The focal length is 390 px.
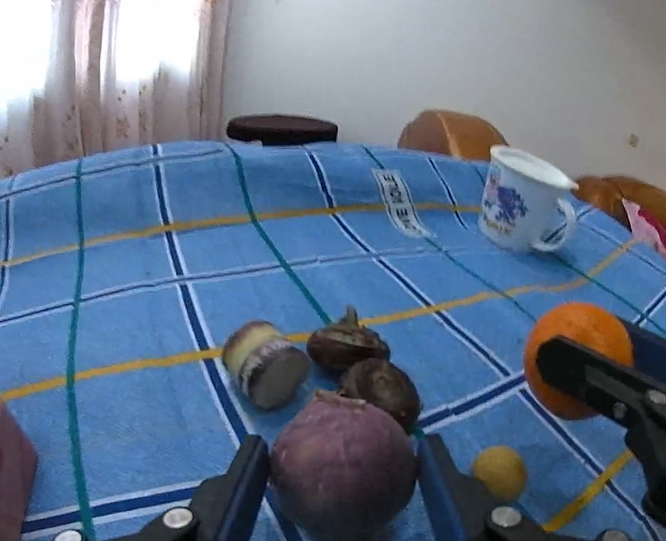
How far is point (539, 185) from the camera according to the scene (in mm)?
349

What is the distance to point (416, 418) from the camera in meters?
0.164

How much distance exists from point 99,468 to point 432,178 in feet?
1.395

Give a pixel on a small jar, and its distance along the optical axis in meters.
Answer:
(265, 363), 0.162 meters

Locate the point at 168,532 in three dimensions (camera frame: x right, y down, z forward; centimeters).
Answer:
(-3.4, 5.1, 5.9)

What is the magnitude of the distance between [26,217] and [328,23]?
2.373 metres

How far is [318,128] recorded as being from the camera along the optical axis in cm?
201.4

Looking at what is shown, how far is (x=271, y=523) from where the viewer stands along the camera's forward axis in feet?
0.398

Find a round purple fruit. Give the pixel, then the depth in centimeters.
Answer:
[344, 480], 9.5 centimeters

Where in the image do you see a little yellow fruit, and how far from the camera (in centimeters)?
(500, 472), 13.3 centimeters

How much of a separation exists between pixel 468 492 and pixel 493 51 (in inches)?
103.91

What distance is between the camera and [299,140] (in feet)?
6.450

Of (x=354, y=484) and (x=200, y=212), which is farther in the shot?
(x=200, y=212)

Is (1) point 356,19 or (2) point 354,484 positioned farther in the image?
(1) point 356,19

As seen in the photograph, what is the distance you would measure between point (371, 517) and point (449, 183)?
0.416 meters

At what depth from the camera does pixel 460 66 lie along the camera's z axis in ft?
6.914

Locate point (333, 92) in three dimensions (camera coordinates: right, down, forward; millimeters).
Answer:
(0, -1157, 2289)

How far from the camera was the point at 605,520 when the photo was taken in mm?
122

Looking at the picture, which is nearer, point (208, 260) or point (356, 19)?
point (208, 260)

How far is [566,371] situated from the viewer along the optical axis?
0.363 ft
